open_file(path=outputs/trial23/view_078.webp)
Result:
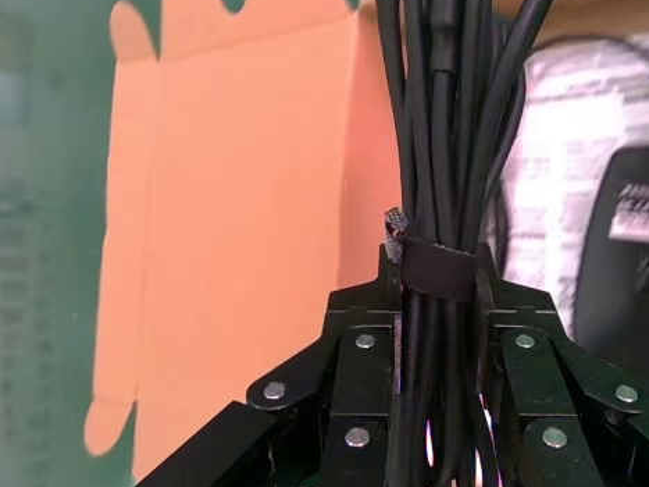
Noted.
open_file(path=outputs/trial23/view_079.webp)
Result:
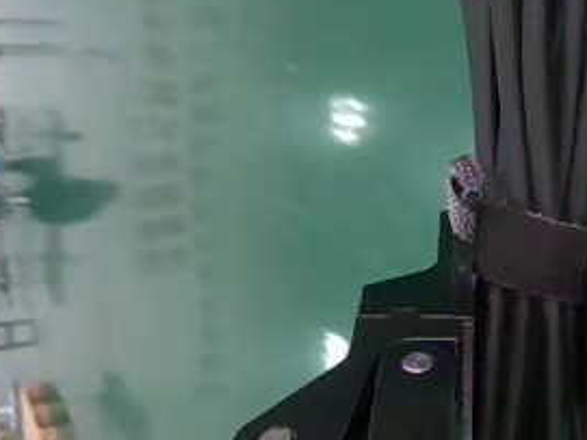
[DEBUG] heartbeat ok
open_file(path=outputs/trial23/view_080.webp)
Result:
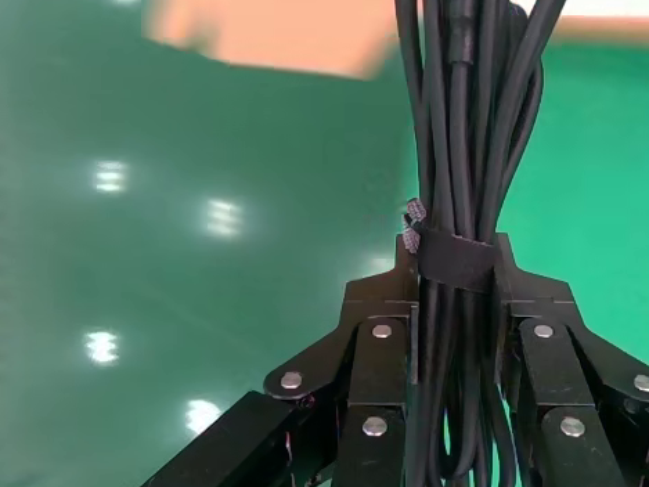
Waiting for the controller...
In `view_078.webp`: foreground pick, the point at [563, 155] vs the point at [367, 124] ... the point at [563, 155]
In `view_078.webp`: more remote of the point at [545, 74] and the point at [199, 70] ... the point at [199, 70]
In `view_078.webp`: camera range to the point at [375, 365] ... 11.4 cm
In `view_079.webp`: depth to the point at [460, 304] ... 13.8 cm
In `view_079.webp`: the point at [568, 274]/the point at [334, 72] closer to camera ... the point at [568, 274]
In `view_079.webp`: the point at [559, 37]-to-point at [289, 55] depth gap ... 84.5 cm
